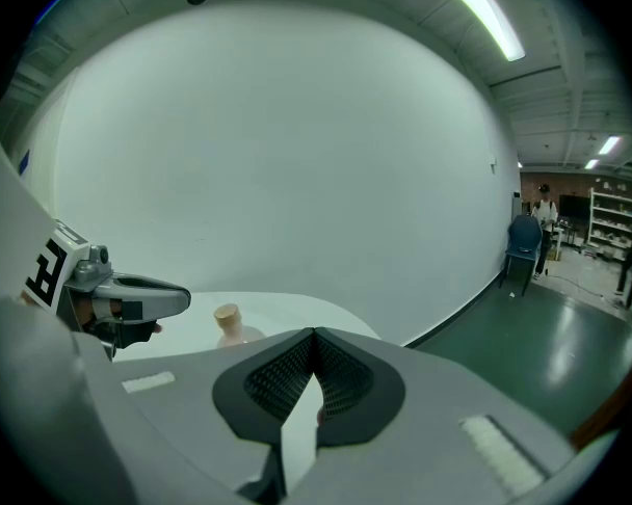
<question>how far away is the spot at (353, 192) from the camera in this shot
(Unit: cm)</question>
<answer>53.3</answer>
<question>how far away is the spot at (327, 258) from the camera in this shot
(Unit: cm)</question>
<answer>55.1</answer>
<question>how far away is the spot at (354, 214) from the camera in this shot
(Unit: cm)</question>
<answer>55.0</answer>
<question>how far away is the spot at (430, 240) from the camera in this shot
(Unit: cm)</question>
<answer>69.2</answer>
<question>how far away is the spot at (285, 212) from the camera in this shot
(Unit: cm)</question>
<answer>48.2</answer>
<question>how far away is the spot at (449, 322) from the camera in this shot
(Unit: cm)</question>
<answer>89.7</answer>
